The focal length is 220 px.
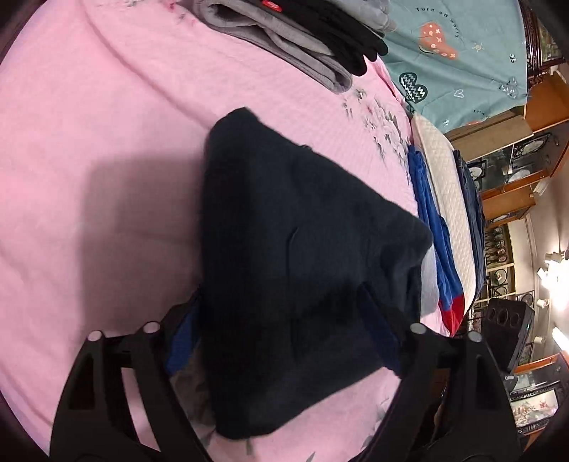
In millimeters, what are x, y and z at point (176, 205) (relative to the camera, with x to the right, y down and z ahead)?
(-64, -12, 118)

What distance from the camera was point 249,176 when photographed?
0.343ft

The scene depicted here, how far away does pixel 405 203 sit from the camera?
1.325 ft

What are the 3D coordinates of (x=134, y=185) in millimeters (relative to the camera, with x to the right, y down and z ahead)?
(-86, -23, 102)

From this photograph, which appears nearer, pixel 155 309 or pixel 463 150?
pixel 155 309

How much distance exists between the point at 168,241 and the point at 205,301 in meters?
0.040

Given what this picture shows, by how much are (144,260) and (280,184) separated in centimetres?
8.4

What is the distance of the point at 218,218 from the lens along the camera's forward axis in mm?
106

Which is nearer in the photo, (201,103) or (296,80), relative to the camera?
(201,103)

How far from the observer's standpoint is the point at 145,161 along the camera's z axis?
0.109m

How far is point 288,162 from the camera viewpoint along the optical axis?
0.118m

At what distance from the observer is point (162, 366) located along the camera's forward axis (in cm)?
5.4

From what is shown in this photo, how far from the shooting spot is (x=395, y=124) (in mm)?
476

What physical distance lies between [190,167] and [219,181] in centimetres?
3.6

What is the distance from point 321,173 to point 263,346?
0.329 ft

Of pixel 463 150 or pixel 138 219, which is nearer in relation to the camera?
pixel 138 219

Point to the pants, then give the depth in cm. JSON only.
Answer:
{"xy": [302, 256], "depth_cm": 11.1}

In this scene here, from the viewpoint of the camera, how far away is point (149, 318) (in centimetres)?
9.2
